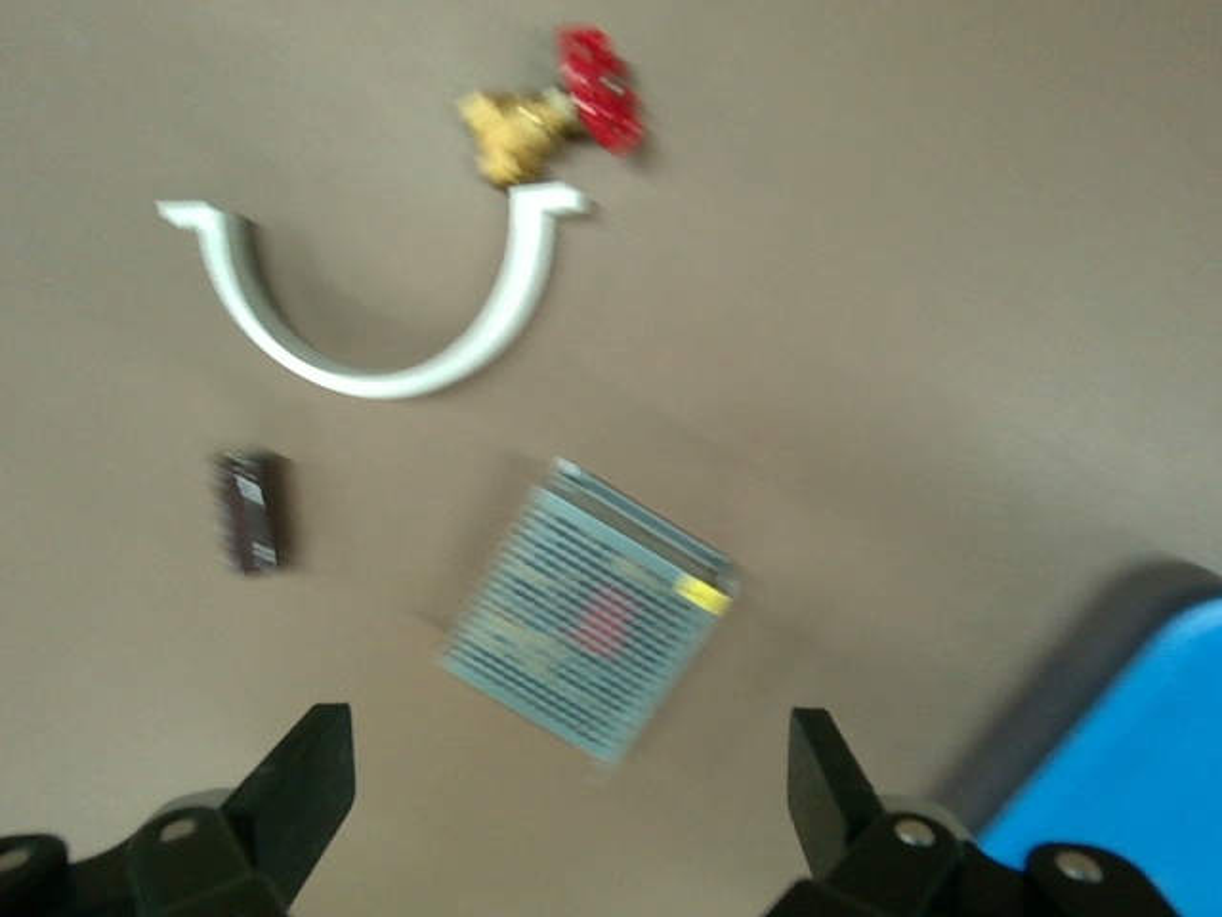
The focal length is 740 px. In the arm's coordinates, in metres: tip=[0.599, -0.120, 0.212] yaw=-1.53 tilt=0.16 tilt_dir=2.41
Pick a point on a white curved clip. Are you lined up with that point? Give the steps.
White curved clip: pixel (382, 384)
Where the gripper would land: (643, 505)
Offset right in the image ≈ -0.122 m
Offset up in the image ≈ 0.064 m
Image right, in the arm's axes = (cos(yaw), sin(yaw)) = (cos(-1.53), sin(-1.53)) = (0.041, -0.999)
Image up, in the arm's axes = (-sin(yaw), cos(yaw)) = (0.999, 0.041)
Move = offset right · image right + offset up · image up = -0.122 · (0.041, -0.999) + 0.064 · (0.999, 0.041) = (0.059, 0.125) m
New position = tip + move = (0.599, -0.120) + (0.059, 0.125) = (0.658, 0.005) m
Distance to move = √(0.059² + 0.125²) = 0.138 m
Lined up (within 0.02 m)? 0.138 ≥ 0.02, so no
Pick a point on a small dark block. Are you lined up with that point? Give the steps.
Small dark block: pixel (254, 511)
Where the gripper would land: (643, 505)
Offset right in the image ≈ -0.199 m
Offset up in the image ≈ 0.000 m
Image right, in the arm's axes = (cos(yaw), sin(yaw)) = (cos(-1.53), sin(-1.53)) = (0.041, -0.999)
Image up, in the arm's axes = (-sin(yaw), cos(yaw)) = (0.999, 0.041)
Move = offset right · image right + offset up · image up = -0.199 · (0.041, -0.999) + 0.000 · (0.999, 0.041) = (-0.008, 0.199) m
New position = tip + move = (0.599, -0.120) + (-0.008, 0.199) = (0.591, 0.079) m
Distance to move = √((-0.008)² + 0.199²) = 0.199 m
Lined up (within 0.02 m)? 0.199 ≥ 0.02, so no
